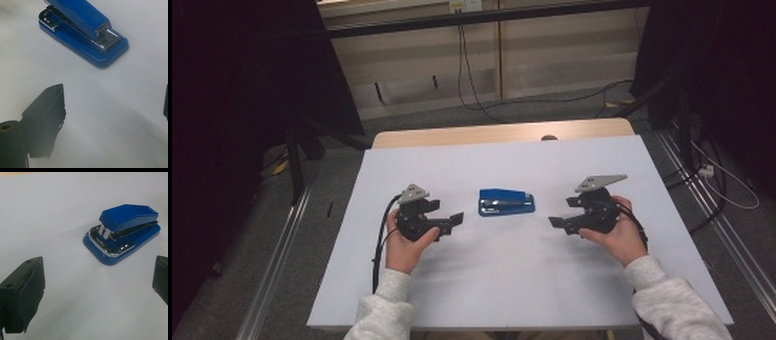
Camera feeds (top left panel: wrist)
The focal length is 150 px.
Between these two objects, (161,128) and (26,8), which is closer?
(161,128)

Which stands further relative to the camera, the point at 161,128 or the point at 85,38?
the point at 85,38

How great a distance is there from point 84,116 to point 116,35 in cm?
9.6

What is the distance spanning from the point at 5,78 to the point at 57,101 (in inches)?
5.03

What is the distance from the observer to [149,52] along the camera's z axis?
0.166 metres

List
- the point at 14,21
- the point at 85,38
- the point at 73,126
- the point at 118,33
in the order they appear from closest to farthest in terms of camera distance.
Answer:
the point at 73,126 → the point at 85,38 → the point at 118,33 → the point at 14,21

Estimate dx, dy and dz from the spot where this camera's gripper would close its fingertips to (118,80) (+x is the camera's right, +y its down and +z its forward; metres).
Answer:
(0.014, -0.010, 0.044)

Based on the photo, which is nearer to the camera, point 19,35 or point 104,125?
point 104,125

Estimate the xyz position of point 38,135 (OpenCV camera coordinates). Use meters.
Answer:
(-0.020, 0.023, 0.070)

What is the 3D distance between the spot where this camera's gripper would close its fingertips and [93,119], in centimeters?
4.0

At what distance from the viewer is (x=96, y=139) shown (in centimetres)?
12.9

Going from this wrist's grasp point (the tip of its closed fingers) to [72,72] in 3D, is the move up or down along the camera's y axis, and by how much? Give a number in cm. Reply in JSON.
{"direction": "up", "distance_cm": 1.9}

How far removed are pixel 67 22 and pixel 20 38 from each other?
0.079 metres

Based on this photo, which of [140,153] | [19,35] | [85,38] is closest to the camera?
[140,153]

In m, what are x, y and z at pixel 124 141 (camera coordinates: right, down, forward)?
(0.033, 0.048, 0.122)

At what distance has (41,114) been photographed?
68mm

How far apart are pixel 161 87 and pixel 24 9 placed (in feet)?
0.817

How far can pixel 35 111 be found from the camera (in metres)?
0.070

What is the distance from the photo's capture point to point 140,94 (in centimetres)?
14.2

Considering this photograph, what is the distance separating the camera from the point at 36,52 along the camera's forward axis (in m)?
0.201

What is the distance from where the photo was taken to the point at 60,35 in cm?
19.5

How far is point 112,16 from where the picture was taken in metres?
0.213

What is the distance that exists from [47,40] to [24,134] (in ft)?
0.541

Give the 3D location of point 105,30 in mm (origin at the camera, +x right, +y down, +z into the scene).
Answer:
(25, -61, 170)

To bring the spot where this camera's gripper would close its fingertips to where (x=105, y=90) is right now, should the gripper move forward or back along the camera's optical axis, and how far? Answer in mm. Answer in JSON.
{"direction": "forward", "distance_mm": 41}

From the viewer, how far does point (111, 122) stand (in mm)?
133

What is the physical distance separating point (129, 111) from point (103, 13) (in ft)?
0.511
